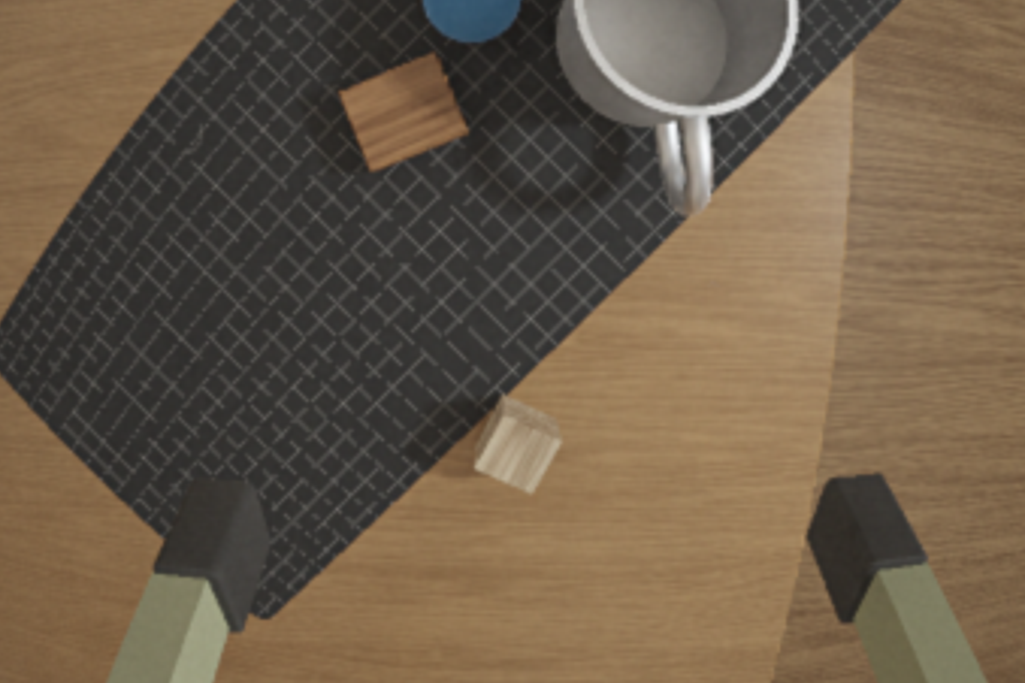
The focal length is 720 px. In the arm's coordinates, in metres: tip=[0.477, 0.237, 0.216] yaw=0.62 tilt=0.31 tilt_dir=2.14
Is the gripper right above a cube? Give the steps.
Cube: pixel (518, 445)
Where the gripper would land: (512, 277)
Gap right in the picture ≈ 0.003 m
Gap up in the picture ≈ -0.067 m
Picture right, in the arm's axes = (cos(yaw), sin(yaw)) = (cos(0.62), sin(0.62)) = (0.814, 0.581)
Picture up, in the arm's axes = (-sin(yaw), cos(yaw)) = (-0.581, 0.814)
Move = gap right * picture right + gap up * picture up = 0.003 * (0.814, 0.581) + (-0.067) * (-0.581, 0.814) = (0.041, -0.053) m
Goal = tip + move = (0.477, 0.237) + (0.041, -0.053) = (0.518, 0.184) m
Length of the move = sqrt(0.041^2 + (-0.053)^2) = 0.067 m
Lined up (within 0.02 m)? 0.067 >= 0.02, so no
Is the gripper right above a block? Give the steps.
Block: pixel (403, 113)
Where the gripper would land: (512, 277)
Gap right in the picture ≈ -0.044 m
Gap up in the picture ≈ 0.071 m
Picture right, in the arm's axes = (cos(yaw), sin(yaw)) = (cos(0.62), sin(0.62)) = (0.814, 0.581)
Picture up, in the arm's axes = (-sin(yaw), cos(yaw)) = (-0.581, 0.814)
Move = gap right * picture right + gap up * picture up = -0.044 * (0.814, 0.581) + 0.071 * (-0.581, 0.814) = (-0.077, 0.032) m
Goal = tip + move = (0.477, 0.237) + (-0.077, 0.032) = (0.400, 0.269) m
Length of the move = sqrt((-0.077)^2 + 0.032^2) = 0.083 m
Lined up (within 0.02 m)? 0.083 >= 0.02, so no
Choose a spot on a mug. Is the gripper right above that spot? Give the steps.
Mug: pixel (675, 28)
Where the gripper would land: (512, 277)
Gap right in the picture ≈ 0.071 m
Gap up in the picture ≈ 0.110 m
Picture right, in the arm's axes = (cos(yaw), sin(yaw)) = (cos(0.62), sin(0.62)) = (0.814, 0.581)
Picture up, in the arm's axes = (-sin(yaw), cos(yaw)) = (-0.581, 0.814)
Move = gap right * picture right + gap up * picture up = 0.071 * (0.814, 0.581) + 0.110 * (-0.581, 0.814) = (-0.006, 0.131) m
Goal = tip + move = (0.477, 0.237) + (-0.006, 0.131) = (0.471, 0.368) m
Length of the move = sqrt((-0.006)^2 + 0.131^2) = 0.131 m
Lined up (within 0.02 m)? 0.131 >= 0.02, so no
